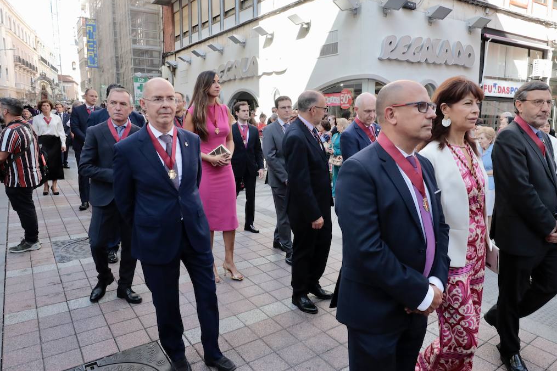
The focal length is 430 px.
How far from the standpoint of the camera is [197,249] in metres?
3.00

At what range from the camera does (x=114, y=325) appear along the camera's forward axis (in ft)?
12.5

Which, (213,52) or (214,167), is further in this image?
(213,52)

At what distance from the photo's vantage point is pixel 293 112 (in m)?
6.56

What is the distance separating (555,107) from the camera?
78.8 feet

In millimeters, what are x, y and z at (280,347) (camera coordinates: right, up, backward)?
(16, -1328, -3429)

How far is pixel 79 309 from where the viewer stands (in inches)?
162

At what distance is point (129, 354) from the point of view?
3.32 metres

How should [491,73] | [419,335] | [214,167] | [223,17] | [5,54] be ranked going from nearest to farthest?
[419,335], [214,167], [491,73], [223,17], [5,54]

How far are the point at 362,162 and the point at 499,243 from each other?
1.76 meters

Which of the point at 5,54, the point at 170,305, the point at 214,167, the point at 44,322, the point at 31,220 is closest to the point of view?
the point at 170,305

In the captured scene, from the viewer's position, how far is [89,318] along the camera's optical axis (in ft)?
13.0

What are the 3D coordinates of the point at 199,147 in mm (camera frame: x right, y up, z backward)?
(-598, 284, -3256)

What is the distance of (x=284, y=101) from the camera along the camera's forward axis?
633 centimetres

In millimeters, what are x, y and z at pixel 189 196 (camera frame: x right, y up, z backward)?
(-628, -79, -3038)

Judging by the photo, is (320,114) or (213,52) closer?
(320,114)

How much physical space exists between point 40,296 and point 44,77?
8398cm

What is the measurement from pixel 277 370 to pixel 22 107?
4892 millimetres

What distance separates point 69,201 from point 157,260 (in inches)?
311

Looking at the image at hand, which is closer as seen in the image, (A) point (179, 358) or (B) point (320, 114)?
(A) point (179, 358)

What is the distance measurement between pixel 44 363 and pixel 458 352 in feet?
9.69

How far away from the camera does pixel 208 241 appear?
3.03 metres

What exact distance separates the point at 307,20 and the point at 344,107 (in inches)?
149
